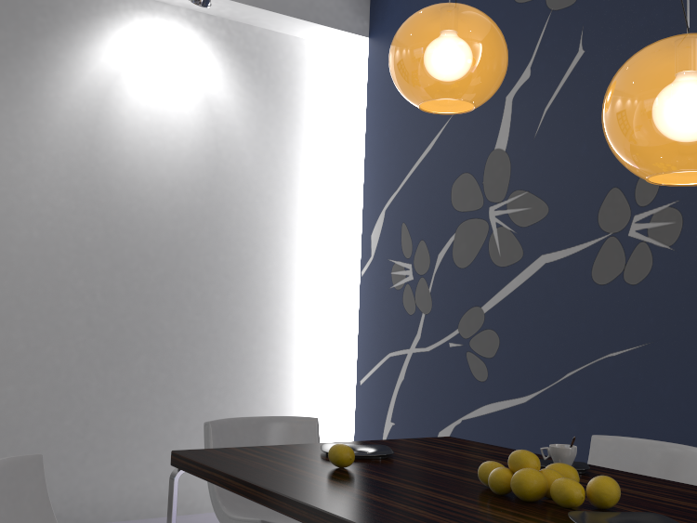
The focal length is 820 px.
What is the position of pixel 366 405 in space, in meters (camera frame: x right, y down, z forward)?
(0.12, 0.94, 5.38)

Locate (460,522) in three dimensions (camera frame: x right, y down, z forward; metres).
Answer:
(0.24, 0.55, 1.75)

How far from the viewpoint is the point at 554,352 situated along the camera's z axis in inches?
159

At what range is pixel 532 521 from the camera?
5.84ft

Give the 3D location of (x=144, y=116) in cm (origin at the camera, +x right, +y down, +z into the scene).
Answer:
(-127, -90, 511)

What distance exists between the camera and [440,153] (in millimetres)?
4923

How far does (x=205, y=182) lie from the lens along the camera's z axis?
532cm

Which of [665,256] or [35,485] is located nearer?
[35,485]

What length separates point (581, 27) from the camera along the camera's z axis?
4057 millimetres

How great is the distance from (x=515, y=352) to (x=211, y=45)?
2806 millimetres

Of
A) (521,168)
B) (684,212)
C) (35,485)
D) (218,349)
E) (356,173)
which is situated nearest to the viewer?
(35,485)

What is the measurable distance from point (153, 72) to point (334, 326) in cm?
208

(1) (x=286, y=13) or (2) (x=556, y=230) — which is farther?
(1) (x=286, y=13)

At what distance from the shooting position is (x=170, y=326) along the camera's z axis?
16.9 feet

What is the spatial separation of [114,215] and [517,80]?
2.49 m

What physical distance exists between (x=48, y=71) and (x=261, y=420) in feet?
8.64

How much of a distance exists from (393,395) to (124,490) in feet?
5.60

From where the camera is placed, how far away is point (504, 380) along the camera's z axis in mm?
4329

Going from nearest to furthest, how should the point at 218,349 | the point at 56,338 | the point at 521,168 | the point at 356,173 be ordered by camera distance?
1. the point at 521,168
2. the point at 56,338
3. the point at 218,349
4. the point at 356,173

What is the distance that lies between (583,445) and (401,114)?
2.43 metres

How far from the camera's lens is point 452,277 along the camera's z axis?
4751mm

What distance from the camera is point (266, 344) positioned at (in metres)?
5.49

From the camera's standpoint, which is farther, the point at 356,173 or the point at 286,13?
the point at 356,173
